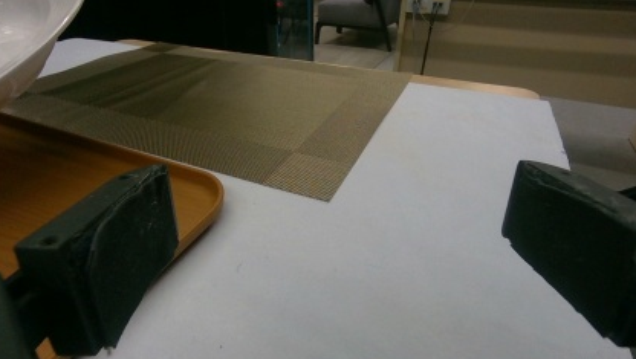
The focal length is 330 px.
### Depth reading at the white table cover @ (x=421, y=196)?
Around 9.0 inches.

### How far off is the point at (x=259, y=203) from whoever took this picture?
Around 8.8 inches.

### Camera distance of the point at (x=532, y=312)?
Around 6.1 inches.

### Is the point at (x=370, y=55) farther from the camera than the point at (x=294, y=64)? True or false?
True.

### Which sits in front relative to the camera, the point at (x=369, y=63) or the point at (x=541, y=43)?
The point at (x=541, y=43).

